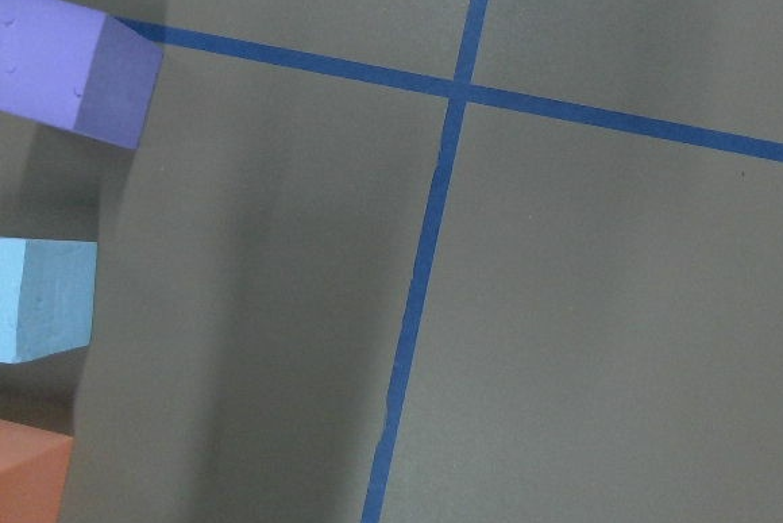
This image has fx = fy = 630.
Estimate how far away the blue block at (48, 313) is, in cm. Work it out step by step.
True size ≈ 6.0 cm
Endpoints: (48, 241), (48, 354)
Size in pixels = 354 - 241 = 113 px
Depth = focal length * true size / size in pixels = 630 * 6.0 / 113 = 33.5 cm
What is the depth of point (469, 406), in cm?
35.5
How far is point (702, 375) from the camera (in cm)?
35.1
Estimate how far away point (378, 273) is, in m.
0.358
